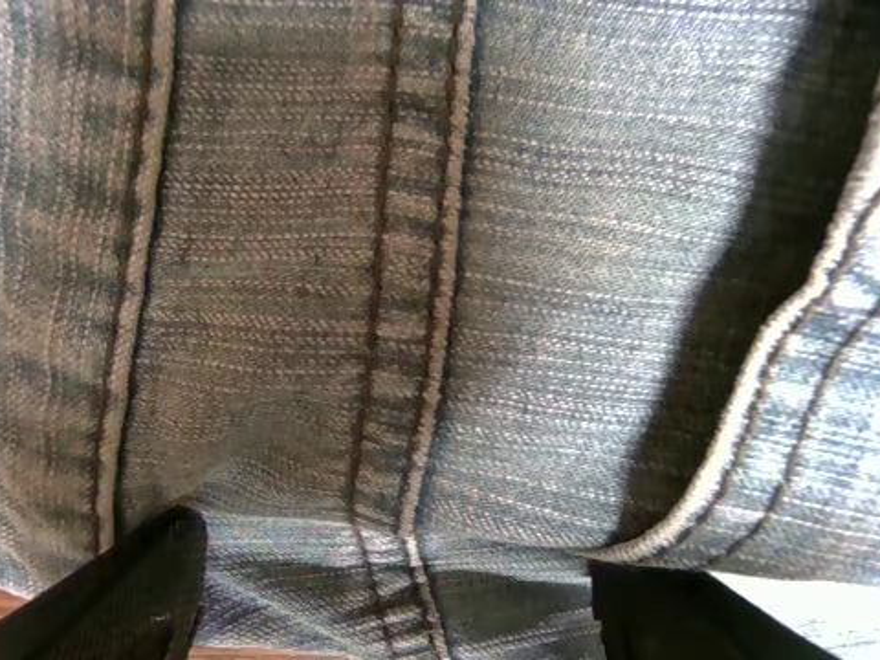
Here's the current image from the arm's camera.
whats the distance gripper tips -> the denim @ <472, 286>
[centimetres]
Roughly 4 centimetres.
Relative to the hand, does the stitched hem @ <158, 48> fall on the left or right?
Left.
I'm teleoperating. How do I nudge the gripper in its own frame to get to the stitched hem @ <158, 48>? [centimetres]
3 centimetres to the left, then 7 centimetres up, then 1 centimetre forward.
